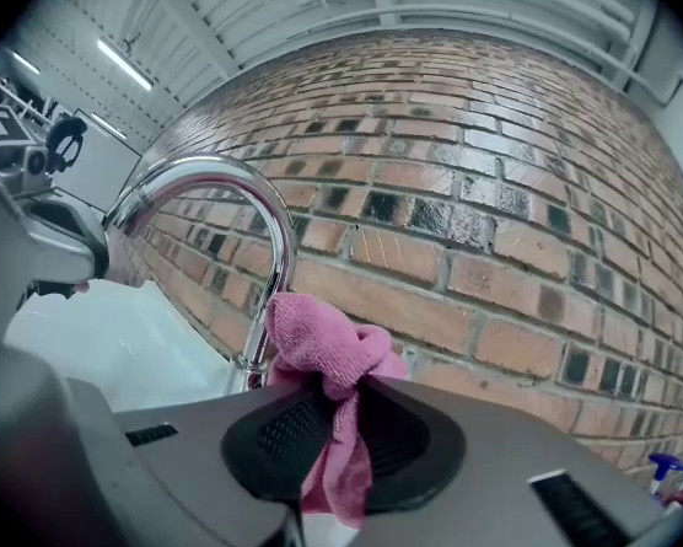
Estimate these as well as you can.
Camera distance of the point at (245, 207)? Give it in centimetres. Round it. ~34 cm
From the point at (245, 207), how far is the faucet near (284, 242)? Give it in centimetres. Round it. ~25 cm
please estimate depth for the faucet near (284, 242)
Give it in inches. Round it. ~6 in
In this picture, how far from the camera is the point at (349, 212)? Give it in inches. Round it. ~10 in
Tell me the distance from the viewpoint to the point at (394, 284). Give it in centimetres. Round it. ~21 cm
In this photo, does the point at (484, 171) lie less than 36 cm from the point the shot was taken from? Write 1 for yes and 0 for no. 1
